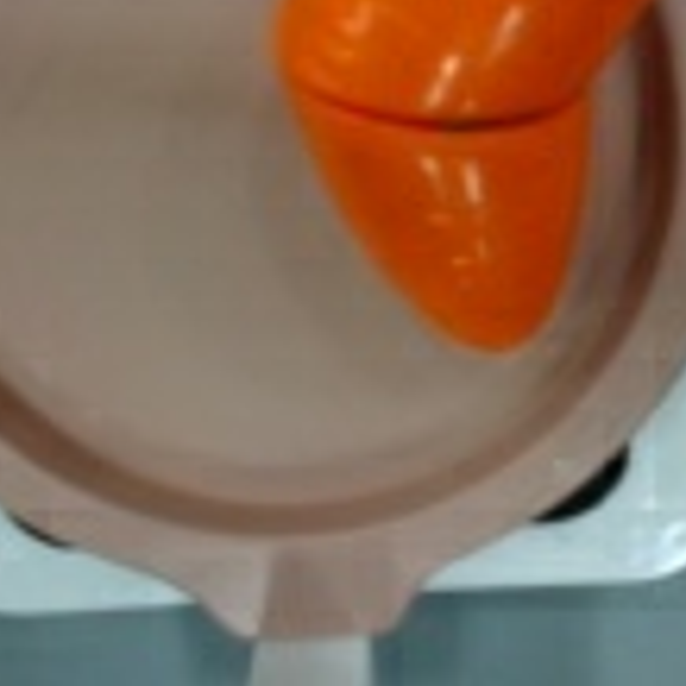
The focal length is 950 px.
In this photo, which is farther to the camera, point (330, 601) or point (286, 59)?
point (330, 601)

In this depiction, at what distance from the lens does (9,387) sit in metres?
0.154

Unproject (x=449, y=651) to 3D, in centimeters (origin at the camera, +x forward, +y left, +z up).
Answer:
(22.9, -2.6, -7.4)

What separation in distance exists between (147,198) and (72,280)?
0.018 m

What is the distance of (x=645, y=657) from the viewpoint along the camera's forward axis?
22.5 centimetres

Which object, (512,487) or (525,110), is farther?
(512,487)

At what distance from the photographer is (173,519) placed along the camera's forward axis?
0.155 m

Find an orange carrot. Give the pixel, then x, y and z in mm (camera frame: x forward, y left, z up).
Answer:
(456,160), at (104, -12, 20)

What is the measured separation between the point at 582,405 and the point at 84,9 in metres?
0.088

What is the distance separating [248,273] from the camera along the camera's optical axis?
0.145 metres

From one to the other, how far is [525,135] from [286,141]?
4.3 cm

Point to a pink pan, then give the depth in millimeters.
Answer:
(141,273), 146 millimeters

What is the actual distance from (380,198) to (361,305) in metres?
0.038

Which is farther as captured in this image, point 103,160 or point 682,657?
point 682,657

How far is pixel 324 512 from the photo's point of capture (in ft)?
0.515

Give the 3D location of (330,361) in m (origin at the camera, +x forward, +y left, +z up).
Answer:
(0.150, 0.002, -0.003)

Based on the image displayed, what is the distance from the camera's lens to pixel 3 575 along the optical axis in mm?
184

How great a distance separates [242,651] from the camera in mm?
233

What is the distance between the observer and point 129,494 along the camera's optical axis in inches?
6.13
